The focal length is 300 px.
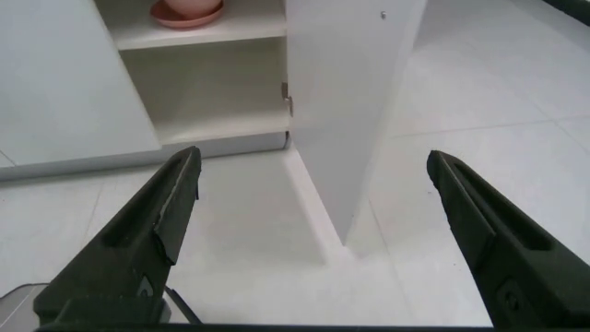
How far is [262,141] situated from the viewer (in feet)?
3.02

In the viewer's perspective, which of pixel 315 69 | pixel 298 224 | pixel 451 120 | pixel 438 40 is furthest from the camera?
pixel 438 40

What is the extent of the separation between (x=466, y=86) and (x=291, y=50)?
2.875 ft

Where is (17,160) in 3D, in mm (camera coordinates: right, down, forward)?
(-713, -16, 772)

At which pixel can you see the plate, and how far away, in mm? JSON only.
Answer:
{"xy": [187, 15], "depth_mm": 644}

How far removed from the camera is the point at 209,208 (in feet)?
2.71

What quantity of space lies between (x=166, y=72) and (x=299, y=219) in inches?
26.12

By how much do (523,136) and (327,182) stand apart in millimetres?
822

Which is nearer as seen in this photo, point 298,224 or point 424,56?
point 298,224

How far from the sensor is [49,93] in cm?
64.8

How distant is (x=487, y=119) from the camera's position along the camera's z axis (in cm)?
107.8

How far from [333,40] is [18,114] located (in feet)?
2.36

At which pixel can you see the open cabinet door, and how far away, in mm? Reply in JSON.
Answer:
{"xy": [346, 101], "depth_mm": 464}

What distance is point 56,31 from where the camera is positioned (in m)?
0.56

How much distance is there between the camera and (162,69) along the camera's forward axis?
101.3 centimetres

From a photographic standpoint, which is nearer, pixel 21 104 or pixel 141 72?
pixel 21 104

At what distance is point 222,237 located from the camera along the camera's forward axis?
77.2 cm

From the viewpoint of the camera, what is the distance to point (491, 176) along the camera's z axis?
0.92 m

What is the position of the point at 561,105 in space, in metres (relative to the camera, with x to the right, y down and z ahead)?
(1.010, -0.232, 1.128)
